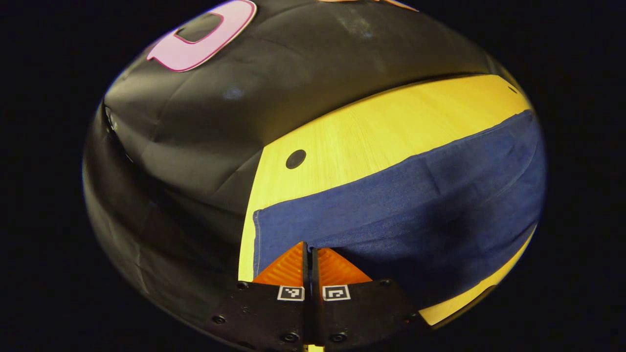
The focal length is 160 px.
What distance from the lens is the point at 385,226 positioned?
6.02 inches

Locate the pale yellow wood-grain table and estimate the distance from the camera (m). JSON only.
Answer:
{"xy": [362, 132], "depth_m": 0.289}

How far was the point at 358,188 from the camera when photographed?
20.8 cm

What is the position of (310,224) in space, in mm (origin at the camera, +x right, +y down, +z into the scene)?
(-4, 74, 218)

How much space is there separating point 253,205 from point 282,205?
10.8 cm

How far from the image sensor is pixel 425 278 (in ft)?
0.302

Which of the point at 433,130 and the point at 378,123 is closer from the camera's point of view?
the point at 433,130

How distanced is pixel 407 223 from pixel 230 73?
48.0 centimetres

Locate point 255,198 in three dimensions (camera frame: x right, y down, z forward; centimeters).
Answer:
(-13.7, 5.1, 35.1)

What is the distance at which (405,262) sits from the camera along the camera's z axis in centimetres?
11.6

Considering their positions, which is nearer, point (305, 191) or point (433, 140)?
point (433, 140)

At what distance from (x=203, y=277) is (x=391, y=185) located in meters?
0.625

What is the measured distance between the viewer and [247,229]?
0.990 ft

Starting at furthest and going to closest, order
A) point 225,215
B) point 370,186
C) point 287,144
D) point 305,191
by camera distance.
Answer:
point 225,215
point 287,144
point 305,191
point 370,186

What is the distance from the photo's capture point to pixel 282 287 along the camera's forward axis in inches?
2.56

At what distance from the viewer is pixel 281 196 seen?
304mm

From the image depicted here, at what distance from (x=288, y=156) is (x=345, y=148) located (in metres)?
0.155

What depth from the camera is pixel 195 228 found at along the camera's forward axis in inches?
18.01
